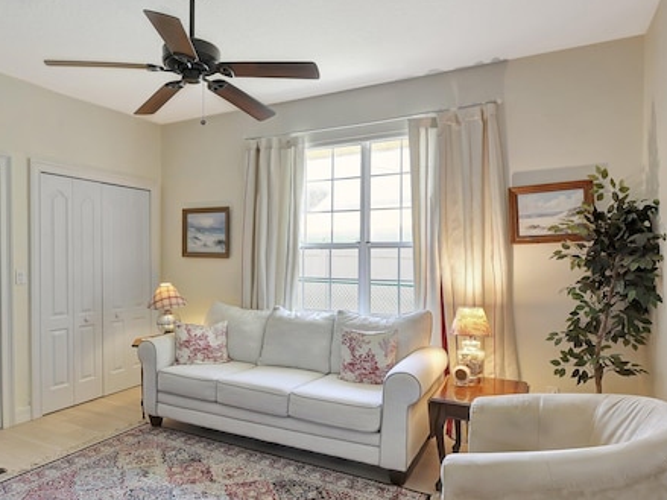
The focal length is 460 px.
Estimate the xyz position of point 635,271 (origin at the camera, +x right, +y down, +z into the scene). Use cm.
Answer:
(164, 12, 265)

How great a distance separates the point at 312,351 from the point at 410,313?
0.80 metres

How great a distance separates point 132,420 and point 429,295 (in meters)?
2.58

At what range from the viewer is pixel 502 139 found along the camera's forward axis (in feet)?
11.2

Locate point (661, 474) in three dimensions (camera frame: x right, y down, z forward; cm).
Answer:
(94, 65, 140)

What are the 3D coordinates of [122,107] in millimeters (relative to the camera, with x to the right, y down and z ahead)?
(-2011, -1354, 4227)

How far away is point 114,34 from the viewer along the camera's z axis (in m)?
2.82

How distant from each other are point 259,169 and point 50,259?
197cm

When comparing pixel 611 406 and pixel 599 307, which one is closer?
pixel 611 406

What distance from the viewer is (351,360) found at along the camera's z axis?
320 centimetres

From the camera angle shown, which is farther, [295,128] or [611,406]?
[295,128]

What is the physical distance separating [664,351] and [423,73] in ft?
7.86

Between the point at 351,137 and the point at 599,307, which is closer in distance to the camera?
the point at 599,307

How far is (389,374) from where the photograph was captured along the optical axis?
8.98 feet

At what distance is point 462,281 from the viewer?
134 inches

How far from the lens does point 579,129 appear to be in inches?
126

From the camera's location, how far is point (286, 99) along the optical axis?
13.6ft

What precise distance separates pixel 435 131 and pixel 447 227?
29.2 inches

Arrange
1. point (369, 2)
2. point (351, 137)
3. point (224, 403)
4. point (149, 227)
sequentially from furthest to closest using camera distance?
point (149, 227) → point (351, 137) → point (224, 403) → point (369, 2)

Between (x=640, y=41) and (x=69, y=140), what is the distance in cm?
436

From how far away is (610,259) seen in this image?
270 cm

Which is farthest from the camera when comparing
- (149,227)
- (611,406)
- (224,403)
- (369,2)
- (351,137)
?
(149,227)

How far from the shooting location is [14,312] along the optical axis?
3462 mm
